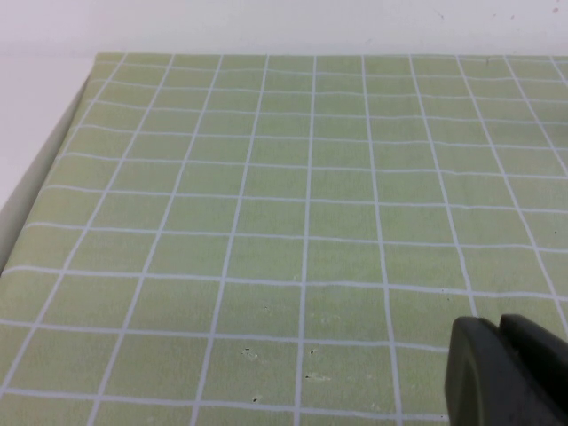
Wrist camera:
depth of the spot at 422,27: 21 in
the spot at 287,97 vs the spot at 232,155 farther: The spot at 287,97
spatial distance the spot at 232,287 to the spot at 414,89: 12 in
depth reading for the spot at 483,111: 19 in
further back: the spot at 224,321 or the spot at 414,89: The spot at 414,89
